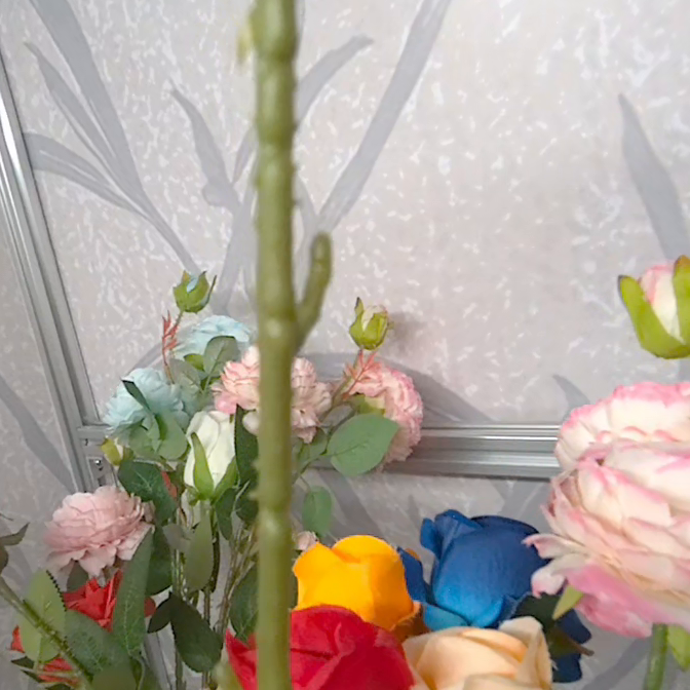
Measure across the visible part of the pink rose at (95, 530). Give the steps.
Physical size ≈ 7.0 cm
Edges: (45, 532), (148, 528)
Size in pixels = √((148 − 45)² + (532 − 528)²) = 103 px
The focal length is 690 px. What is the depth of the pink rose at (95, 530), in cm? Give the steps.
Distance from the camera = focal length × physical size ÷ size in pixels = 690 × 7.0 ÷ 103 = 46.9 cm
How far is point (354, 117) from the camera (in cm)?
52.1
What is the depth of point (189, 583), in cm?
45.4
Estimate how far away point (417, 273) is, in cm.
53.5
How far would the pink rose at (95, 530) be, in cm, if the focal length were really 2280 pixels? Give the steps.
Distance from the camera = focal length × physical size ÷ size in pixels = 2280 × 7.0 ÷ 103 = 155.0 cm
